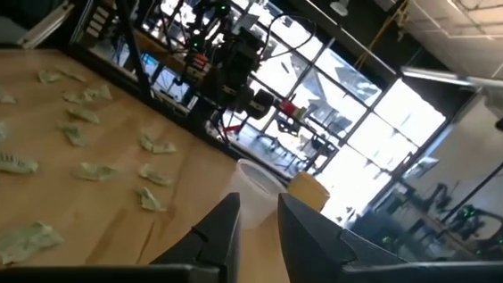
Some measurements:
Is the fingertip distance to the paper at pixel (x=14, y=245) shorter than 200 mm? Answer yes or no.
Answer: no
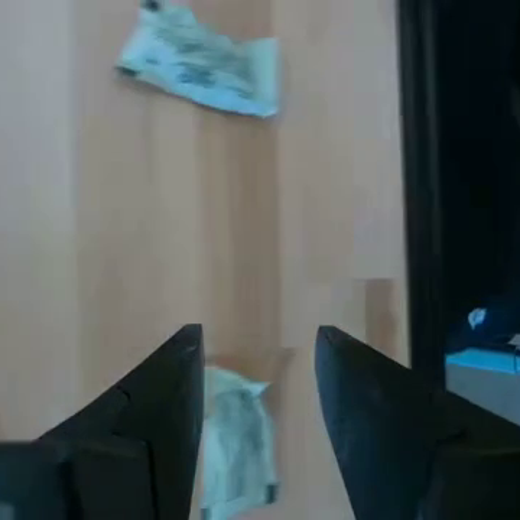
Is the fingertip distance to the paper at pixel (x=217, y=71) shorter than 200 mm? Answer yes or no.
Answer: yes
